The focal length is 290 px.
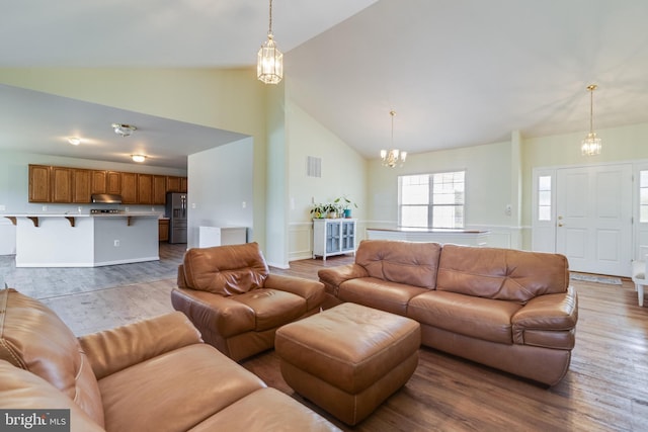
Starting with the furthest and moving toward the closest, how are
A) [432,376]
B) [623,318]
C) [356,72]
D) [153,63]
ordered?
[356,72] → [153,63] → [623,318] → [432,376]

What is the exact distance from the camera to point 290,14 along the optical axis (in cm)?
336

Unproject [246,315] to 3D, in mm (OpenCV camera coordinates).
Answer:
(-578, 740, 2188)

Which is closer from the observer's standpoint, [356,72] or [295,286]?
[295,286]

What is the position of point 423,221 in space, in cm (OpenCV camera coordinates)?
(254, 13, 748)

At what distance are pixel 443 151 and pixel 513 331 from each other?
5759 mm

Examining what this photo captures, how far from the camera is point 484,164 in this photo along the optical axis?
6.46 m

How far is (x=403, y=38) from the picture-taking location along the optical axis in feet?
13.7

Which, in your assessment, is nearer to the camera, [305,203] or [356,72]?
[356,72]

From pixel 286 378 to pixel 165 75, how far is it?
14.8 feet

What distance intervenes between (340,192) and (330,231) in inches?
52.1

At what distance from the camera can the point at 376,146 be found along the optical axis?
751 cm

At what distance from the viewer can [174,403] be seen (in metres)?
1.09

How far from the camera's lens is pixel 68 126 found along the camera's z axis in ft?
15.7

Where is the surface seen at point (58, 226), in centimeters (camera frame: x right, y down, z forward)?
(-512, 20, 565)

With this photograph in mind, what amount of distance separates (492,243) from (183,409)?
6720 millimetres

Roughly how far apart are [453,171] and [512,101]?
219 centimetres

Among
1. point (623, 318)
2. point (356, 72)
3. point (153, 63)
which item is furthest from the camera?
point (356, 72)

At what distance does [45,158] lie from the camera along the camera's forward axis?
7.18 meters

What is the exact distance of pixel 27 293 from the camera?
395 centimetres

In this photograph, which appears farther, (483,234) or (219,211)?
(219,211)

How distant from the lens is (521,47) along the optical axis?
3.85 metres

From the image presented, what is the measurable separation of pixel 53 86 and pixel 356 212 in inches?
256
